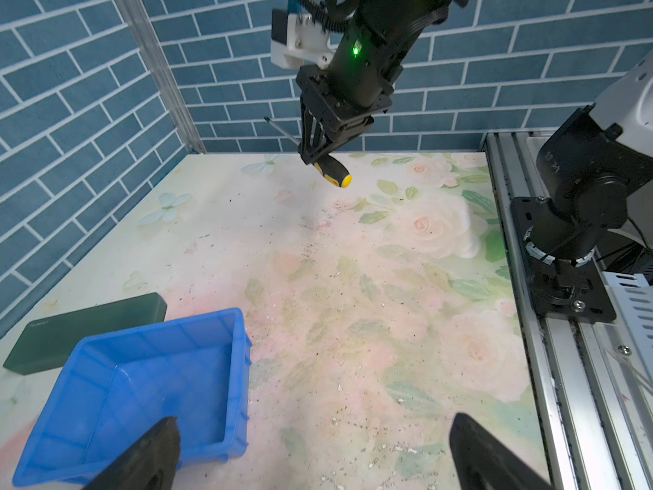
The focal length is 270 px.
> Is pixel (100, 261) or pixel (487, 244) the nearer one?
Pixel (487, 244) sits closer.
> Is pixel (631, 14) or pixel (405, 370) the nearer one?
Pixel (405, 370) sits closer.
> Is pixel (586, 230) or pixel (505, 24) the nearer one?
Pixel (586, 230) sits closer.
> What is the distance between the camera and pixel (167, 450)?
The camera is 77 mm from pixel (167, 450).
> I want to know how far pixel (487, 244) is from pixel (505, 24).
It comes to 348 mm.
> How far off is pixel (167, 450) from pixel (405, 370)?
Best guess: 265 mm.
